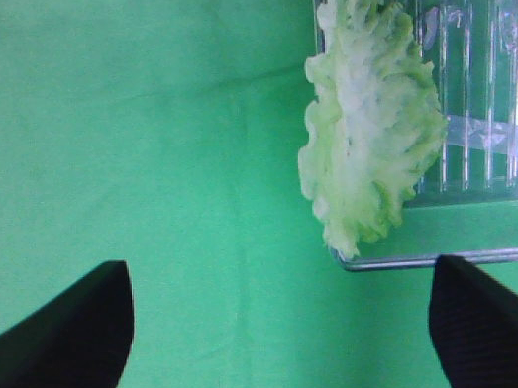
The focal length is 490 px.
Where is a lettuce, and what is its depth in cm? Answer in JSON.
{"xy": [371, 138], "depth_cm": 22.7}
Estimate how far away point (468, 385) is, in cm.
10.2
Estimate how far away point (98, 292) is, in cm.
10.0
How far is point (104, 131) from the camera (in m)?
0.25
